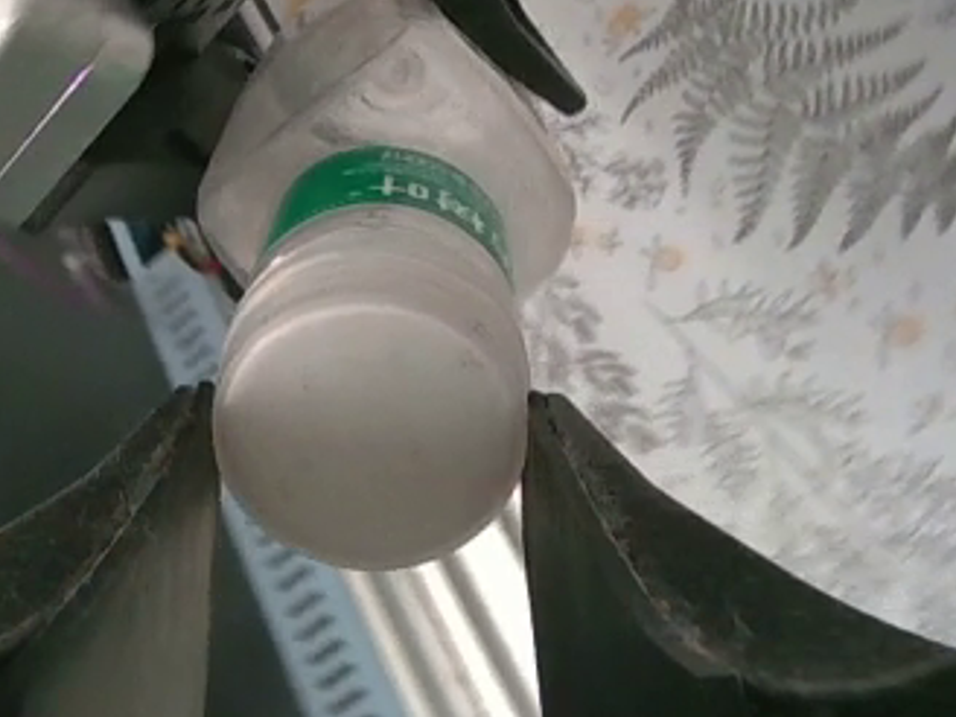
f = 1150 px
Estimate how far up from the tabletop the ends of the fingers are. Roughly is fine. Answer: 288 millimeters
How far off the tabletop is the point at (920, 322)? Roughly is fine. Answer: 0 millimeters
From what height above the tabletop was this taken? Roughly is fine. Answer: 414 millimeters
